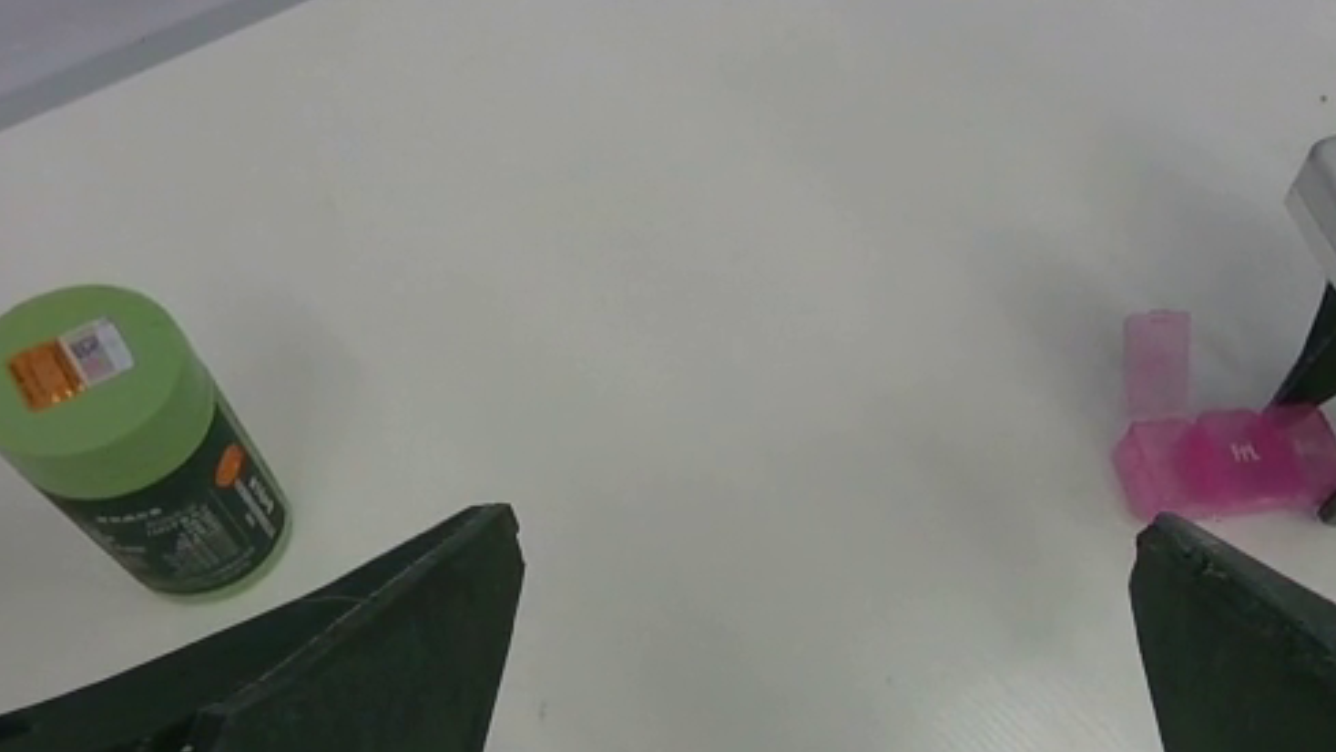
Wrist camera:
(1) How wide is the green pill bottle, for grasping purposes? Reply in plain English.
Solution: Around 5.0 centimetres across.
